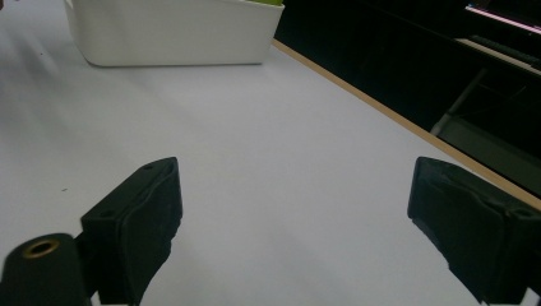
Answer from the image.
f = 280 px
sensor-to-white bin near (172, 32) distance - 0.336 m
the spot at pixel (33, 54) z-depth - 0.299 m
the spot at pixel (454, 91) camera distance - 1.526 m
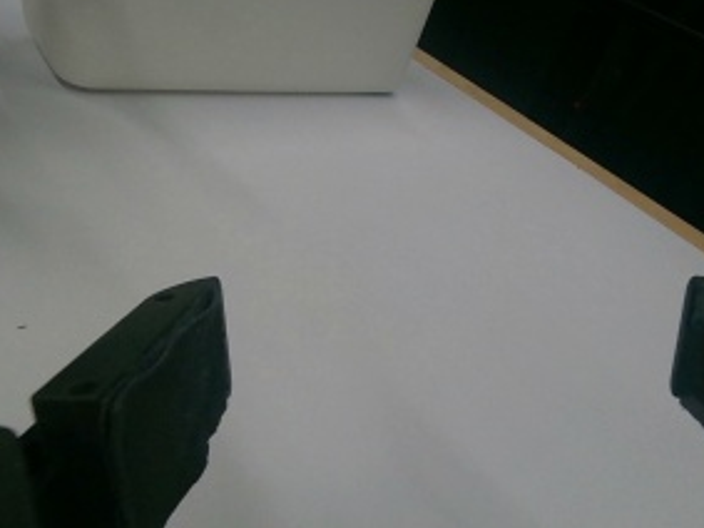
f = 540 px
sensor-to-bin near (230, 33) distance - 0.351 m
the spot at pixel (60, 275) z-depth - 0.220 m
the spot at pixel (680, 486) camera distance - 0.215 m
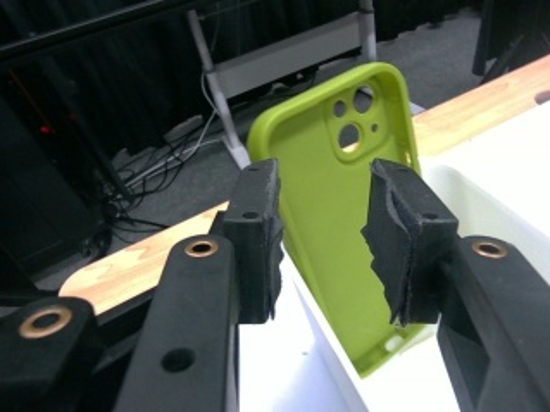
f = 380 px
sensor-to-case near (340, 214) distance - 0.175 m
the spot at pixel (38, 138) z-depth - 1.207 m
the spot at pixel (375, 321) camera distance - 0.205 m
